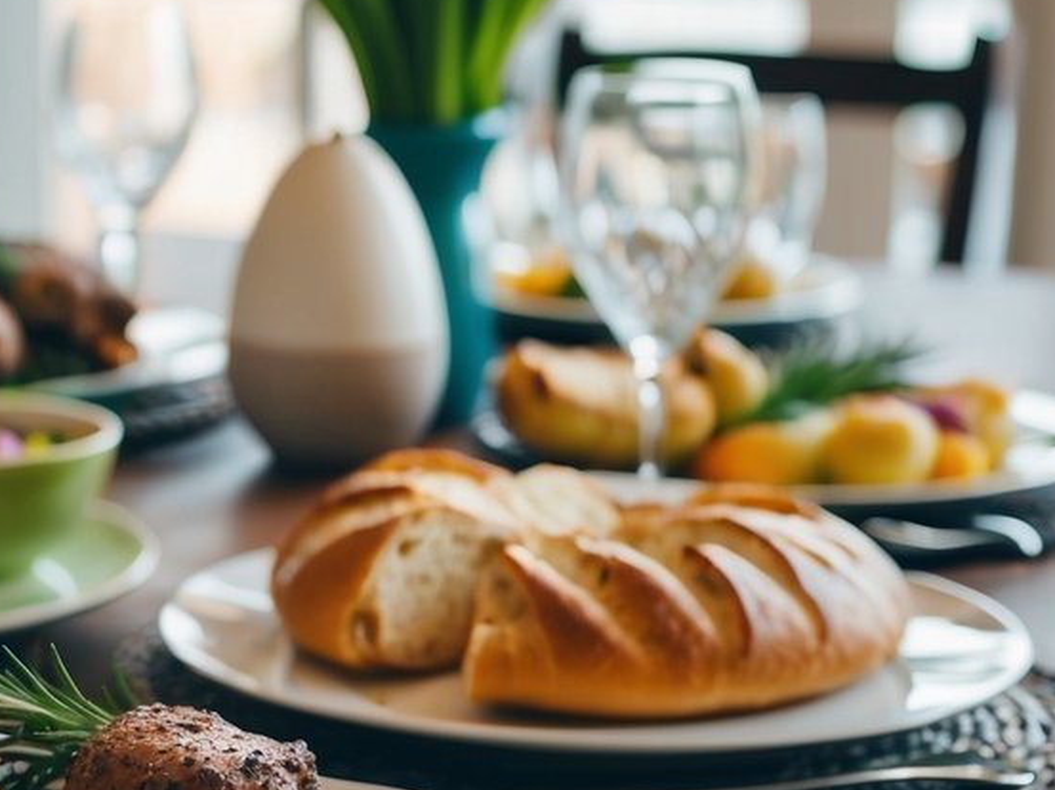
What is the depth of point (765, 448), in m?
1.38
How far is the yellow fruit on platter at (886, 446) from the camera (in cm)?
135.5
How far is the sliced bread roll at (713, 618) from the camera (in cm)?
94.4
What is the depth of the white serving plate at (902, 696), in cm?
98.6
